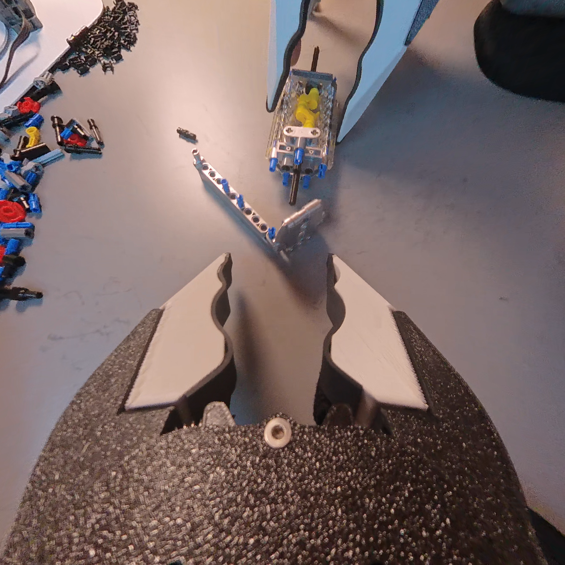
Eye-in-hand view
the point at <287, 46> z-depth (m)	0.158
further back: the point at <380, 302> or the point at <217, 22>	point at <217, 22>
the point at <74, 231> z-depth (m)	0.171
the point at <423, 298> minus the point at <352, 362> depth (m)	0.094
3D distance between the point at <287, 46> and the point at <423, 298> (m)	0.194
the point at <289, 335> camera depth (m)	0.157
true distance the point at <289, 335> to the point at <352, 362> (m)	0.086
